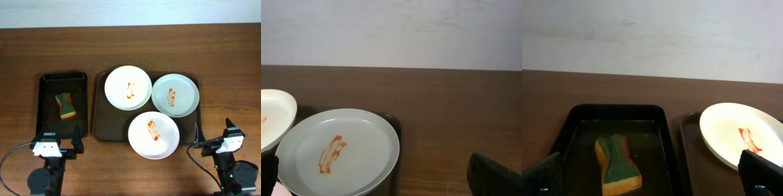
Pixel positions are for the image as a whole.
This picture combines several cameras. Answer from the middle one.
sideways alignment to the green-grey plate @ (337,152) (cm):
6 left
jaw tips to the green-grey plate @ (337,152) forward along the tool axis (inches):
7
